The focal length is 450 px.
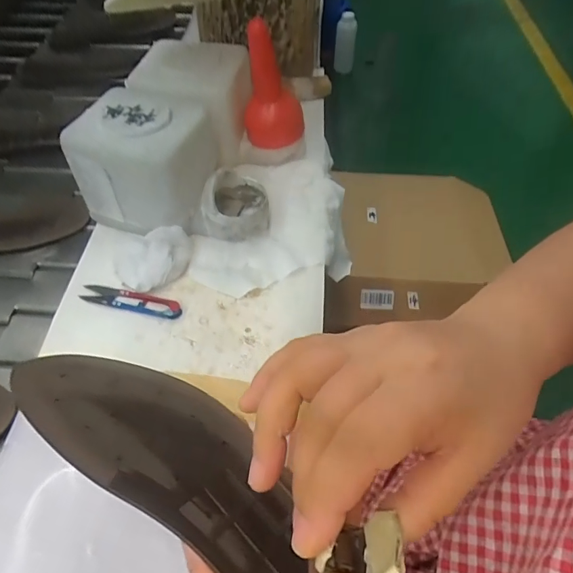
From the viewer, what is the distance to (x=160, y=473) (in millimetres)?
221

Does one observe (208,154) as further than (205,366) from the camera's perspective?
Yes

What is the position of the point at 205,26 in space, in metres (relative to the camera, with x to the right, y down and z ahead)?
(-0.110, -0.353, 0.615)

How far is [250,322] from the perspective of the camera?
427 mm

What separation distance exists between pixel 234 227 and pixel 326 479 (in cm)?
33.6

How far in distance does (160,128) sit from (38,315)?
0.249m

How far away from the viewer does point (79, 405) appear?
9.38 inches

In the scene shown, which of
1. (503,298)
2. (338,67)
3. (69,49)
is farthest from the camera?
(338,67)

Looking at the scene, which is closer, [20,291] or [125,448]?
[125,448]

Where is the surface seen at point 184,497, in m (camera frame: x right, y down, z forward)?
(-0.049, 0.101, 0.216)

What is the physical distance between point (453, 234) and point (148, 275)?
0.631m

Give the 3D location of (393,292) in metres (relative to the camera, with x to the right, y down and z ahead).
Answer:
(0.163, 0.010, 0.692)

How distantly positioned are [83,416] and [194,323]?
0.198 meters

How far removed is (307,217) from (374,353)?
1.123ft

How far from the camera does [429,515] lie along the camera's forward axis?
0.185m

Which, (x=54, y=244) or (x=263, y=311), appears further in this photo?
(x=54, y=244)

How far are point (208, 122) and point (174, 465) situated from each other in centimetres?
36.2

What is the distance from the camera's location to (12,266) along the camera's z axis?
537 mm

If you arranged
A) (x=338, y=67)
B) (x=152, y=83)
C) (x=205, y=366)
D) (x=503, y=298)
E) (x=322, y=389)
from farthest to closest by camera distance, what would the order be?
(x=338, y=67), (x=152, y=83), (x=205, y=366), (x=503, y=298), (x=322, y=389)

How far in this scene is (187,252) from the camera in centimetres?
47.2

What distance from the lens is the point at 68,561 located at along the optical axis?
0.312 meters

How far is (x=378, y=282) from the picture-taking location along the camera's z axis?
2.243ft

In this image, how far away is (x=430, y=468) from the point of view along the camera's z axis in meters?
0.191
